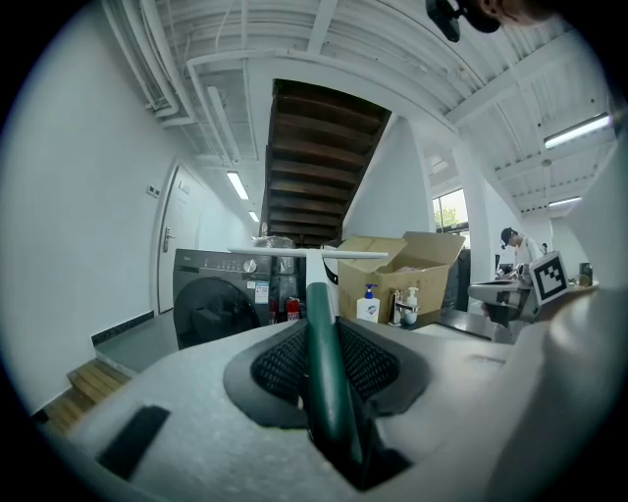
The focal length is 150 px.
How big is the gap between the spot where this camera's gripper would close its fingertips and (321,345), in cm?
2.5

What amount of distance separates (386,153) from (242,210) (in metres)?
4.130

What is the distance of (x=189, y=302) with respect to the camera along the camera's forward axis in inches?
23.24

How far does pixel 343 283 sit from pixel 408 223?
0.878 meters

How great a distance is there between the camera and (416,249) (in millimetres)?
1025

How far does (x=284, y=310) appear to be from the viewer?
4.800 ft

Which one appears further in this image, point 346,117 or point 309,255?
point 346,117

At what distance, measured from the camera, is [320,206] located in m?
2.221

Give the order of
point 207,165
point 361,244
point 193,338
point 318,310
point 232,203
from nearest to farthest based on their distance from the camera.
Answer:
point 318,310
point 193,338
point 361,244
point 207,165
point 232,203

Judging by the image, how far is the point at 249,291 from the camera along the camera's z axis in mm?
688

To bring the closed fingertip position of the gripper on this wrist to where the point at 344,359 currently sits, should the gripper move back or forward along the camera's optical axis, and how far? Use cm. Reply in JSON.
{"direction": "back", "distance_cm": 2.4}

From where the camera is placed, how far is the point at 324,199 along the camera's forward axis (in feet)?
7.269

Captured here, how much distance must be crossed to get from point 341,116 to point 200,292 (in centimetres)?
196.7

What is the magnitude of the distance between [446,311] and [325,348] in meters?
1.025

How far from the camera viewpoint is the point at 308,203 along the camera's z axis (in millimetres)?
2176

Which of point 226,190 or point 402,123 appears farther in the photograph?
point 226,190

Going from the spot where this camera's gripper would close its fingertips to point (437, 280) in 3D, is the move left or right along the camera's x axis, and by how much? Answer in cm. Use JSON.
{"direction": "right", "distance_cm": 65.6}

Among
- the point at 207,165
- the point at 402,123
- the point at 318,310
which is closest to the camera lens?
the point at 318,310

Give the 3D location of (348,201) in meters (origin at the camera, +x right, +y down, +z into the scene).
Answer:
(0.463, -0.728, 2.164)

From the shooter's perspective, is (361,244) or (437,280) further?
(361,244)

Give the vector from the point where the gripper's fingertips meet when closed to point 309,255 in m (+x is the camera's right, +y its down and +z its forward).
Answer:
(-0.018, -0.047, 0.054)

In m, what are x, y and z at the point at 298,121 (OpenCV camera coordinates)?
(-0.207, -1.359, 1.269)

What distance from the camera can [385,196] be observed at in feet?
5.218

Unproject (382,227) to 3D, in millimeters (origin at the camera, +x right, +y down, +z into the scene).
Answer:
(748, -250, 1646)

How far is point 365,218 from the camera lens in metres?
2.015

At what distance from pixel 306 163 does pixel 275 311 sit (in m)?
1.769

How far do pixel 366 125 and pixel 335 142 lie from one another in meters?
0.417
